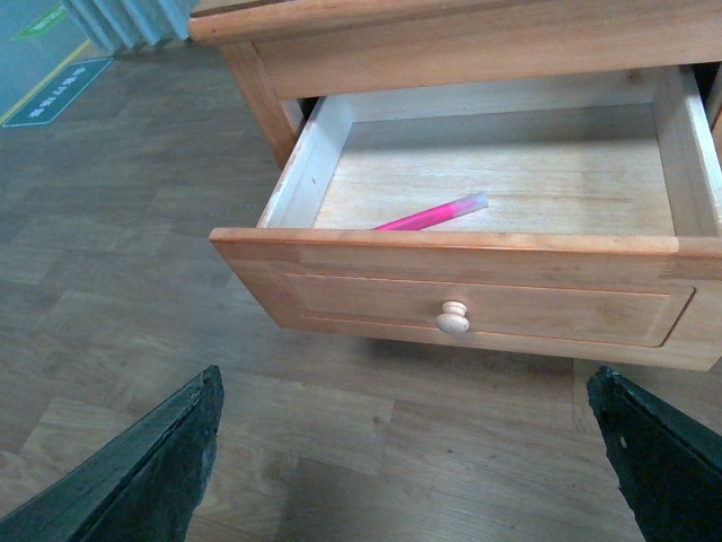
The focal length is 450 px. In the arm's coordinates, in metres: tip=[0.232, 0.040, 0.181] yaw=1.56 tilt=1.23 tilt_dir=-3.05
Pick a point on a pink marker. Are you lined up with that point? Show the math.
Pink marker: pixel (431, 213)
Where the gripper would land, going straight down: below the picture
Gap right in the picture ≈ 0.001 m
Gap up in the picture ≈ 0.274 m
Picture right, in the arm's axes = (cos(yaw), sin(yaw)) = (cos(1.56), sin(1.56)) = (0.011, 1.000)
Picture up, in the arm's axes = (-sin(yaw), cos(yaw)) = (-1.000, 0.011)
Move = gap right · picture right + gap up · picture up = 0.001 · (0.011, 1.000) + 0.274 · (-1.000, 0.011) = (-0.274, 0.004) m
Goal = tip + move = (0.232, 0.040) + (-0.274, 0.004) = (-0.042, 0.044) m
Length of the move = √((-0.274)² + 0.004²) = 0.274 m
Lined up (within 0.02 m)? 0.274 ≥ 0.02, so no
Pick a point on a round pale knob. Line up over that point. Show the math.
Round pale knob: pixel (451, 320)
Where the gripper would land, going straight down: below the picture
Gap right in the picture ≈ 0.007 m
Gap up in the picture ≈ 0.136 m
Picture right, in the arm's axes = (cos(yaw), sin(yaw)) = (cos(1.56), sin(1.56)) = (0.011, 1.000)
Picture up, in the arm's axes = (-sin(yaw), cos(yaw)) = (-1.000, 0.011)
Move = gap right · picture right + gap up · picture up = 0.007 · (0.011, 1.000) + 0.136 · (-1.000, 0.011) = (-0.136, 0.008) m
Goal = tip + move = (0.232, 0.040) + (-0.136, 0.008) = (0.096, 0.048) m
Length of the move = √((-0.136)² + 0.008²) = 0.136 m
Lined up already (within 0.02 m)? 0.136 ≥ 0.02, so no
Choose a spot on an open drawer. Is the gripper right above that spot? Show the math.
Open drawer: pixel (451, 296)
Where the gripper would land, going straight down: below the picture
Gap right in the picture ≈ 0.009 m
Gap up in the picture ≈ 0.153 m
Picture right, in the arm's axes = (cos(yaw), sin(yaw)) = (cos(1.56), sin(1.56)) = (0.011, 1.000)
Picture up, in the arm's axes = (-sin(yaw), cos(yaw)) = (-1.000, 0.011)
Move = gap right · picture right + gap up · picture up = 0.009 · (0.011, 1.000) + 0.153 · (-1.000, 0.011) = (-0.153, 0.011) m
Goal = tip + move = (0.232, 0.040) + (-0.153, 0.011) = (0.079, 0.051) m
Length of the move = √((-0.153)² + 0.011²) = 0.153 m
Lined up (within 0.02 m)? 0.153 ≥ 0.02, so no
